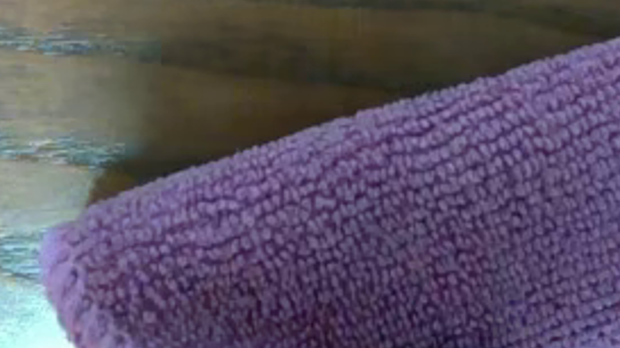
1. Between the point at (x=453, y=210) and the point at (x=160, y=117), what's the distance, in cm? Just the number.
4.1
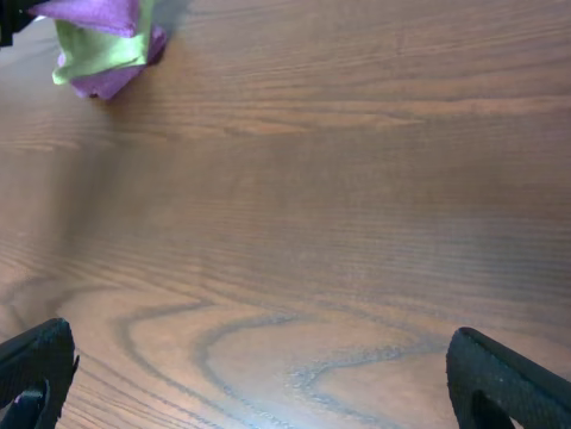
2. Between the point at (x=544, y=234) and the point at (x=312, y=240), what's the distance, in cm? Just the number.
16.4
